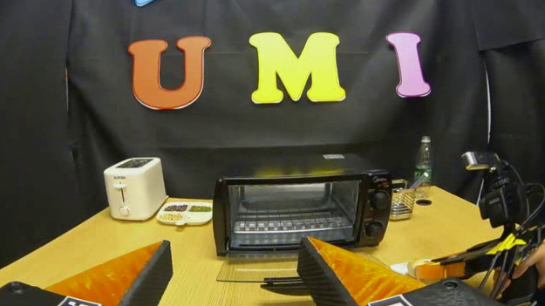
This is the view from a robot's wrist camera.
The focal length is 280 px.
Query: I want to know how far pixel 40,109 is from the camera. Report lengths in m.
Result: 0.682
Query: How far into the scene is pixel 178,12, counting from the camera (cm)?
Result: 84.7
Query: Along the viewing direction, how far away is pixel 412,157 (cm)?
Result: 97.2
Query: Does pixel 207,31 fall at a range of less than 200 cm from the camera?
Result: yes
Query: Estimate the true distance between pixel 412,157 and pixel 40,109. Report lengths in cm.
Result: 134.8
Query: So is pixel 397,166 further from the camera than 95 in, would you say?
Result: no
